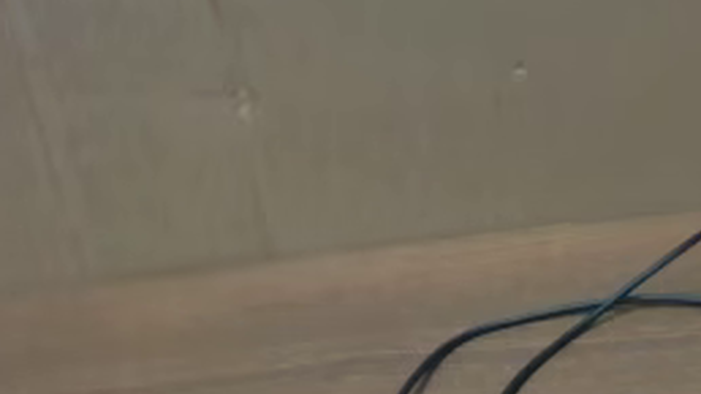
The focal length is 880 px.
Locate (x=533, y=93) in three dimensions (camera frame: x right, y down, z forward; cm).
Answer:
(12.5, -7.0, 59.6)

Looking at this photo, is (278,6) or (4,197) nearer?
(278,6)

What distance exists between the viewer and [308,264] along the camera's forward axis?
657 millimetres

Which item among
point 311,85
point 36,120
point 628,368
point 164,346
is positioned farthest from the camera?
point 36,120

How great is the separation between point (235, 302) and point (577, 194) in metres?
0.253

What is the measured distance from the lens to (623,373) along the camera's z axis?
43.8cm

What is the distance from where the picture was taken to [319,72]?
61.6 cm

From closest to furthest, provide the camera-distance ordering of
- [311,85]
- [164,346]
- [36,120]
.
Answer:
[164,346] < [311,85] < [36,120]

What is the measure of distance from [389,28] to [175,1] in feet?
0.478

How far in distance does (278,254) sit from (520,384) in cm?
26.9

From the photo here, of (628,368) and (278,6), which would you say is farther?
(278,6)

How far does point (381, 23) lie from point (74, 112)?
23.2 cm

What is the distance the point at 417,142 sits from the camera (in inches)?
24.49

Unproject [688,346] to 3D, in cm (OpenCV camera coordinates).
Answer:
(17.9, 7.9, 44.8)

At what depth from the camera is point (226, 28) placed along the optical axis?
616 mm

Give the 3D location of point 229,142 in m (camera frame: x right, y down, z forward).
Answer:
(-0.084, -0.038, 0.644)

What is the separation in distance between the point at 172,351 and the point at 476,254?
21.4 centimetres

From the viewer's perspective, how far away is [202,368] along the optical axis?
0.541m

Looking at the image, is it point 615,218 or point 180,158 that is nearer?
point 615,218

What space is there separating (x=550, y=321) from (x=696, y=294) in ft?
0.285

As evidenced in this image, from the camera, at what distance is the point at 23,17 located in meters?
0.636

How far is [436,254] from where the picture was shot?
2.046 feet

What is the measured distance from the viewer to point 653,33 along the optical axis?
57.0 centimetres
